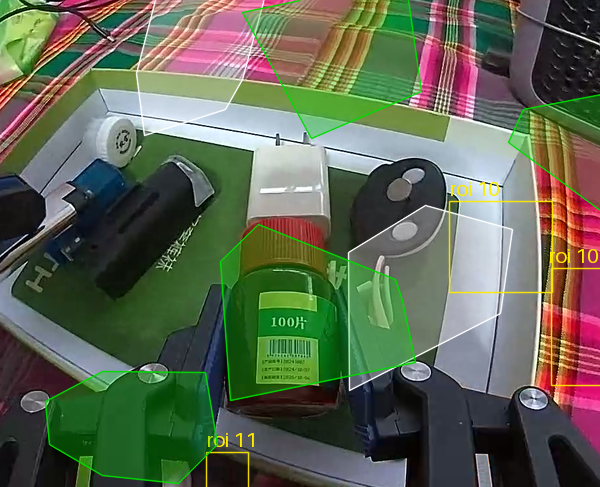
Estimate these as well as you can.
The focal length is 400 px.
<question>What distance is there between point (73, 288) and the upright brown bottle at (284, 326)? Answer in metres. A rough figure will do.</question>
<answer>0.11</answer>
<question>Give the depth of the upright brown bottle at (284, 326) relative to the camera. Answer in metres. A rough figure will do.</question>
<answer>0.10</answer>
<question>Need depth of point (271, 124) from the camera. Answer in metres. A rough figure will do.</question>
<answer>0.19</answer>
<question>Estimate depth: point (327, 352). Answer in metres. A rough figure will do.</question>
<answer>0.10</answer>
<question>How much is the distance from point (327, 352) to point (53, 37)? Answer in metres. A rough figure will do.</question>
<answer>0.40</answer>
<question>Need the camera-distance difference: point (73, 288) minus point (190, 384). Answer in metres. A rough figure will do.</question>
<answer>0.08</answer>
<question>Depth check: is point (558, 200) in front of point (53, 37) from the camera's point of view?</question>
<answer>yes</answer>
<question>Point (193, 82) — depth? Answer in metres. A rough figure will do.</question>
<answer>0.18</answer>
